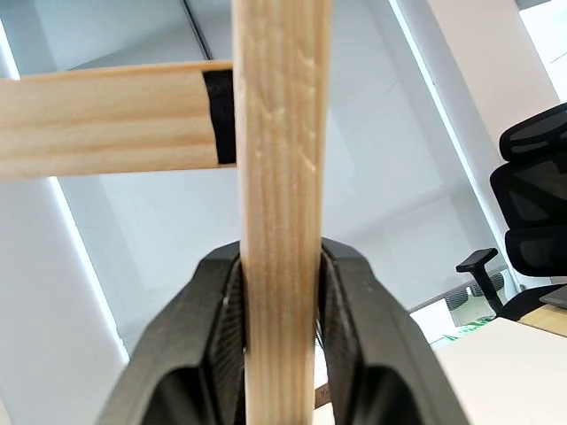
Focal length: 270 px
(1) Let me know the depth of the spot at pixel <554, 155>. I need it in cm. Digits only.
Solution: 109
(2) Depth estimate for the spot at pixel <157, 122>, please. I need it in cm. Digits only.
Solution: 8
(3) Given 10 cm, is the spot at pixel <384, 294> nearer the camera than that? Return a boolean.
Solution: true
(4) Compute the norm of the vector from the spot at pixel <157, 122> to the spot at pixel <384, 294>. I need it in cm. Digits only.
Solution: 8
(5) What's the range from the camera to the spot at pixel <265, 257>? I need it in cm. Digits only.
Solution: 8
